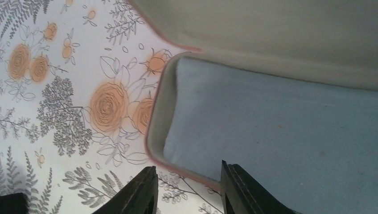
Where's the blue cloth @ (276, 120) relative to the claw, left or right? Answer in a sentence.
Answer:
The blue cloth @ (276, 120) lies to the gripper's right.
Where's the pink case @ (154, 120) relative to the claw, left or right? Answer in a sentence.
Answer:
The pink case @ (154, 120) lies to the gripper's left.
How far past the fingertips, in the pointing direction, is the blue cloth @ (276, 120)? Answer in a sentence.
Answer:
Ignoring sideways offset, the blue cloth @ (276, 120) is ahead of the fingertips along the tool axis by 2.0 centimeters.
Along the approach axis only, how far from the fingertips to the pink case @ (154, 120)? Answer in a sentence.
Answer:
The approach depth from the fingertips to the pink case @ (154, 120) is about 4.3 centimeters.
